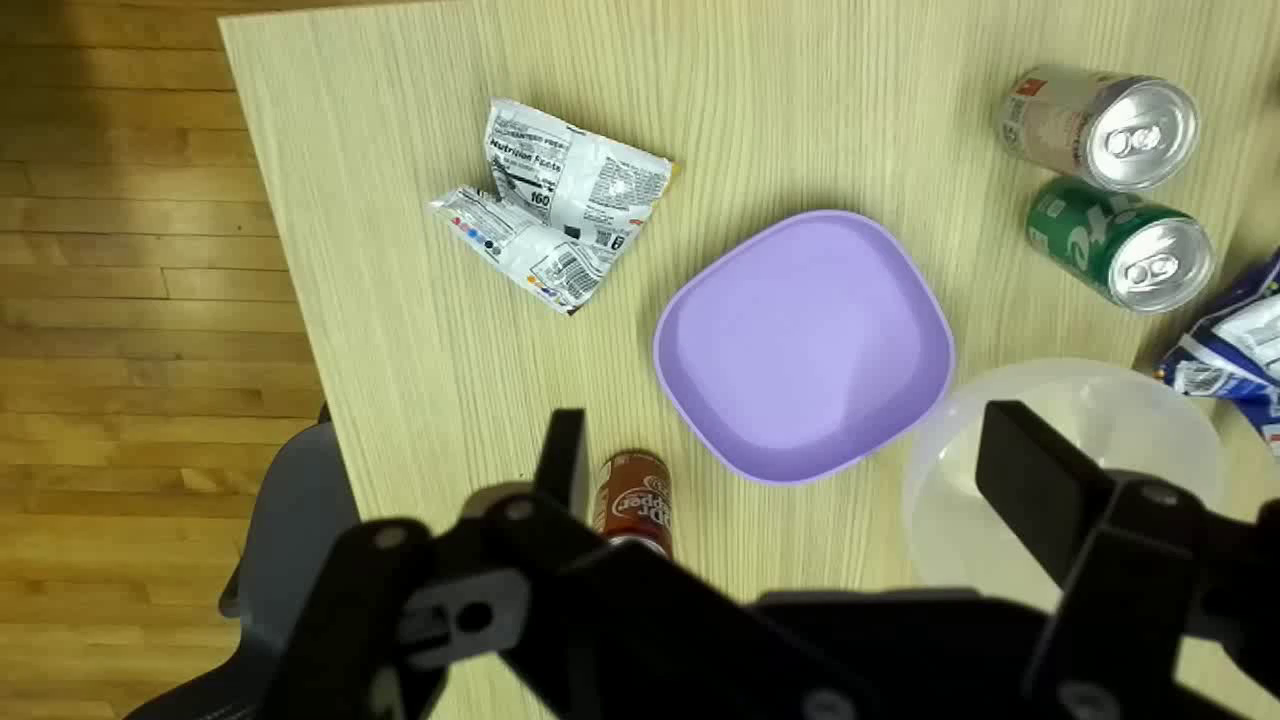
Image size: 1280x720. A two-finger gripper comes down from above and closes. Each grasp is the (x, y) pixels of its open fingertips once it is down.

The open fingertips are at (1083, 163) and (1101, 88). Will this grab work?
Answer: No

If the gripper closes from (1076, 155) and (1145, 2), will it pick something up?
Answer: No

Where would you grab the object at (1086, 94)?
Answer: [[1076, 200], [1141, 54]]

